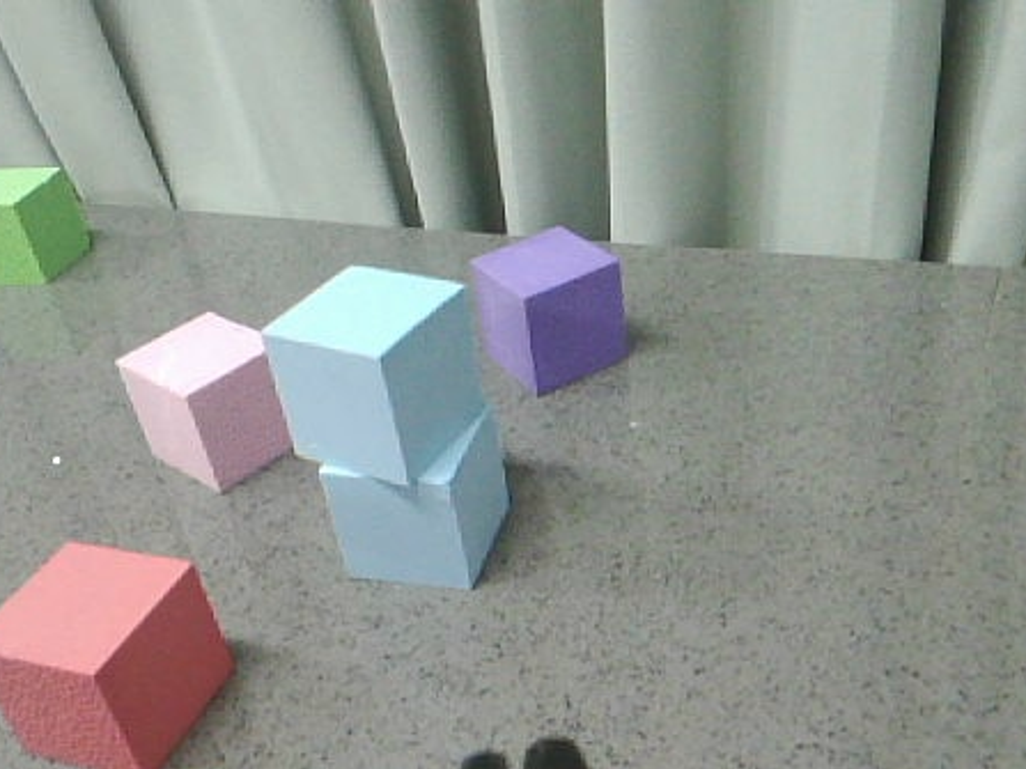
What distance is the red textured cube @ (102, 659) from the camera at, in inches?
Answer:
Roughly 15.7 in.
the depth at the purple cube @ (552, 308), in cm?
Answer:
Roughly 58.4 cm.
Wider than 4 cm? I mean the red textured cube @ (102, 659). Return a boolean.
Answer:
True
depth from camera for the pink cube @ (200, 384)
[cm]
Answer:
Roughly 54.3 cm.
